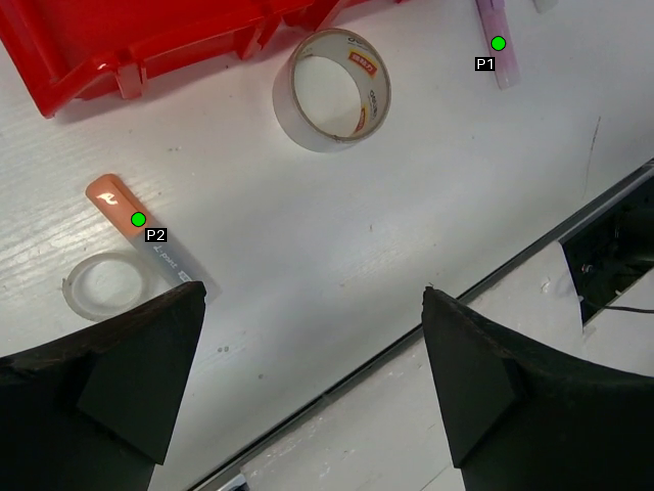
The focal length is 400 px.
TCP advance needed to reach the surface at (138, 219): 11.0 centimetres
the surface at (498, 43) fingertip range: 37.5 centimetres
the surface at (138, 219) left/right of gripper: left
